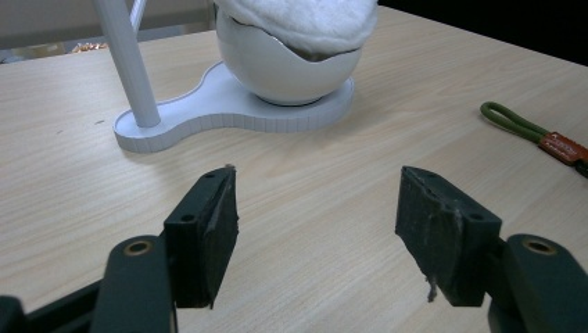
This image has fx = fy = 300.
1. What's the as-the-crow-flies distance from the point at (377, 72) to the white bowl at pixel (289, 65), in centimeters? Roughly is fine.
20 centimetres.
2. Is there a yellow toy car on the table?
No, there is no yellow toy car on the table.
3. Is the point at (289, 189) further back in the scene than the point at (192, 147)?
No.
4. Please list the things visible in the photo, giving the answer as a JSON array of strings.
["light wooden table", "white rounded bowl-like object", "white fluffy material", "light grey base", "light grey post", "green cord loop with a brown section", "black gripper fingers"]
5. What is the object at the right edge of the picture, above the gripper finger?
It is a green cord loop with a brown section attached to it.
